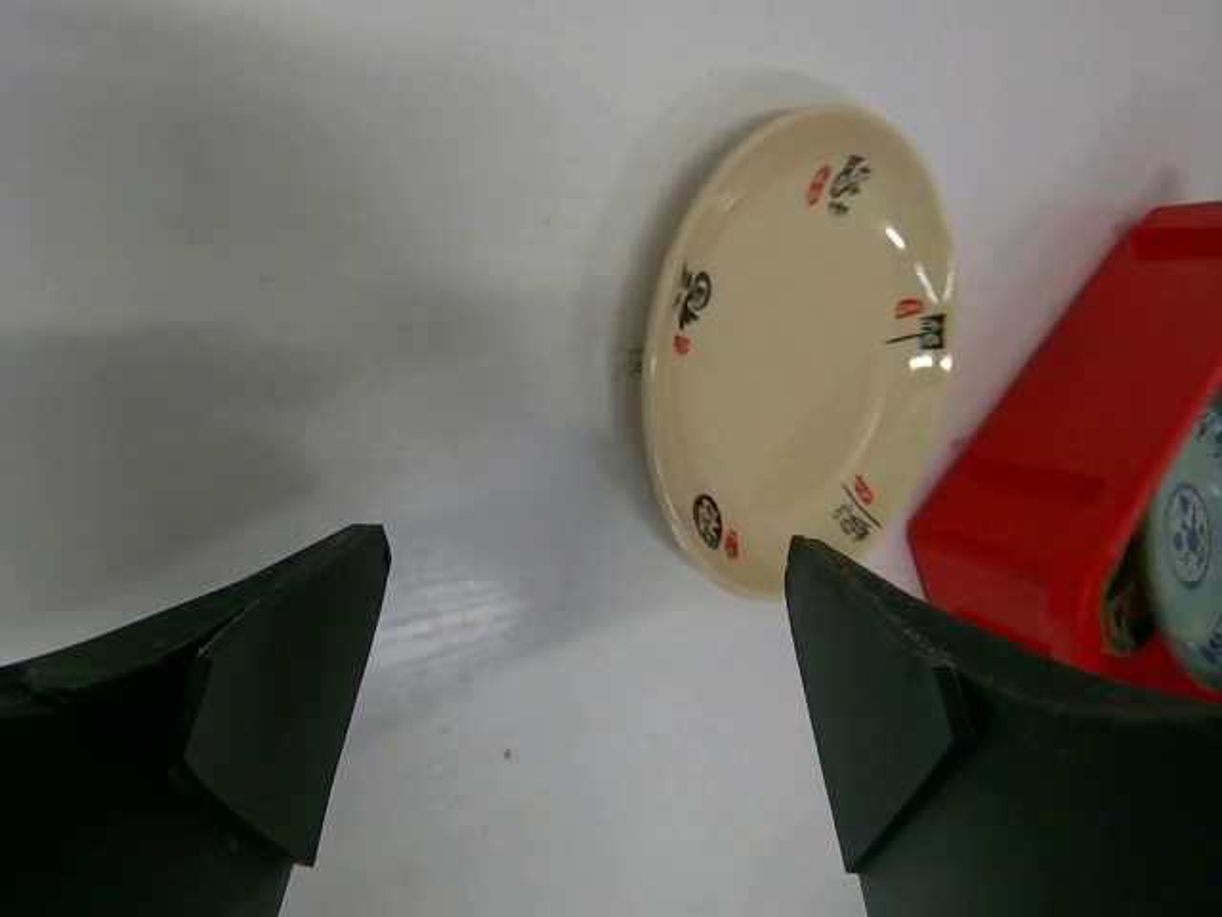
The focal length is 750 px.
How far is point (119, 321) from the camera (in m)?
0.128
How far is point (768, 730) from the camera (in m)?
0.283
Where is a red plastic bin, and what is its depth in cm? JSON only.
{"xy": [1020, 535], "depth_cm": 27.8}
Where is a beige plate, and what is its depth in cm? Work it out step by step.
Location: (799, 342)
Edge pixels: (747, 595), (851, 109)
Span in pixels = √((851 − 747)² + (595 − 109)²) = 497 px
Actual span ≈ 14.7 cm
Depth = focal length × actual span / span in pixels = 750 × 14.7 / 497 = 22.2 cm
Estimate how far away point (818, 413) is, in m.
0.253
